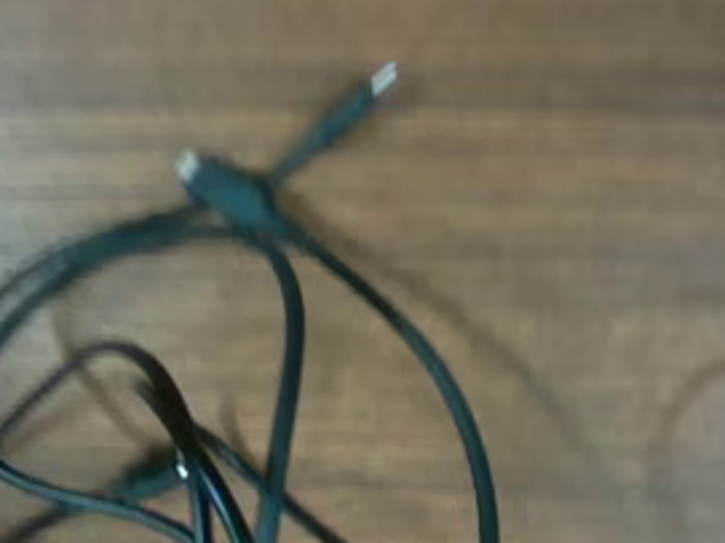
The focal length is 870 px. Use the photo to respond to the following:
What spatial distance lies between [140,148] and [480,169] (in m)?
0.092

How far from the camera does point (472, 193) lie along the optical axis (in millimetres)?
236

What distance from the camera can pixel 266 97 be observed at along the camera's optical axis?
23.6 cm

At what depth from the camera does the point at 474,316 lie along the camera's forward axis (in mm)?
234

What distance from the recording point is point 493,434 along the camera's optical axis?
0.232 metres

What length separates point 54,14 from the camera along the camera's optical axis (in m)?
0.235

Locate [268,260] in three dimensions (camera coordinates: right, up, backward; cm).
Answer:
(-2.6, 0.3, -23.3)

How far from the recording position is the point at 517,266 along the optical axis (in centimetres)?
23.5

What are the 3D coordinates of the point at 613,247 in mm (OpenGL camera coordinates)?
(65, 6, -237)

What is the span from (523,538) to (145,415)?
105 mm

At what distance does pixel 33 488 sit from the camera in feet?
0.741

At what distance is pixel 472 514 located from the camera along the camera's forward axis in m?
0.231

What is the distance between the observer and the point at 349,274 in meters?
0.234

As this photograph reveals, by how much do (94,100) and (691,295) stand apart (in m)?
0.168

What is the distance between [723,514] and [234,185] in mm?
153

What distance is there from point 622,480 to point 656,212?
7.0cm

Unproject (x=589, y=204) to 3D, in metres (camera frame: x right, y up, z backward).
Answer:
(0.059, 0.018, -0.237)

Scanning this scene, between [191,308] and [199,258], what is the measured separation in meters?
0.014
